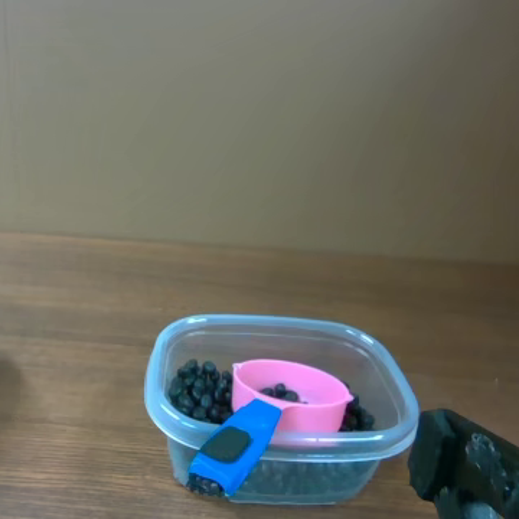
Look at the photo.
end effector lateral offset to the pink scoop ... right by 0.06 m
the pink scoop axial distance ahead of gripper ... 0.13 m
